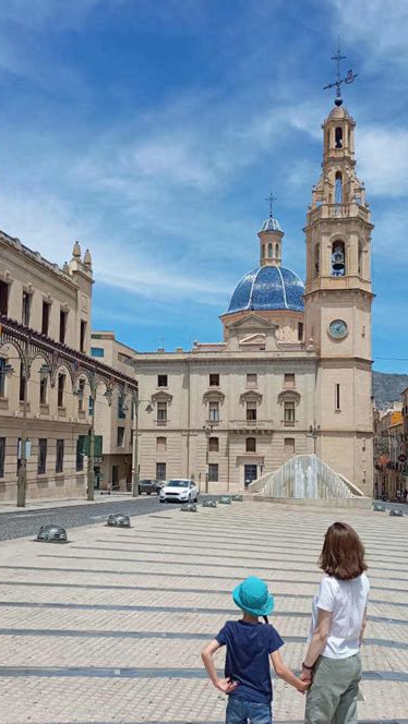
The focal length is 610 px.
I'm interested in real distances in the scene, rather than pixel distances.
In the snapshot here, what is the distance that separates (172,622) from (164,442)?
152 ft

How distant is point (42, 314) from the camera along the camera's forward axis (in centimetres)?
3447

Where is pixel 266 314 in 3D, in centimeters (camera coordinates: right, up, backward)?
(651, 488, -6314)

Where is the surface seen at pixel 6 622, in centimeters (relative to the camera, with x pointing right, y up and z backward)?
(-238, -312, -714)

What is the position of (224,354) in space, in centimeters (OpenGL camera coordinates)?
(177, 59, -5296)

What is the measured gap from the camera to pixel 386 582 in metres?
10.6

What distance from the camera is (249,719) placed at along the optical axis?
10.8ft

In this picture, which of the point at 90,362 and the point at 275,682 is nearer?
the point at 275,682

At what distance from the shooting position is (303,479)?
29514mm

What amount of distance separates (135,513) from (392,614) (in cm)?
1633

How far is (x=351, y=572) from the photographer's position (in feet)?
11.0

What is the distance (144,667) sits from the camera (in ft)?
18.8

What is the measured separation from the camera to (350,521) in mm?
23088

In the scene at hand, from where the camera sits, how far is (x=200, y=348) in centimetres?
5576

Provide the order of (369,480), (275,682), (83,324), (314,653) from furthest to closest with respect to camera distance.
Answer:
(369,480) > (83,324) > (275,682) > (314,653)

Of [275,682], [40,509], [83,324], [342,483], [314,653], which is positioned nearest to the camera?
[314,653]

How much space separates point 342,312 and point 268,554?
39862 mm

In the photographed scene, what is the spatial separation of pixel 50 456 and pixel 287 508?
13840 millimetres

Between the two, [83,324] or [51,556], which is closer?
[51,556]

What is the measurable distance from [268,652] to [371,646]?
4113 mm

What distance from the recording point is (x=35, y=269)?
33239mm

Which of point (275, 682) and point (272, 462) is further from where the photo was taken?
point (272, 462)

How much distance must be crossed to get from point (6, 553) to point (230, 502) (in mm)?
19045
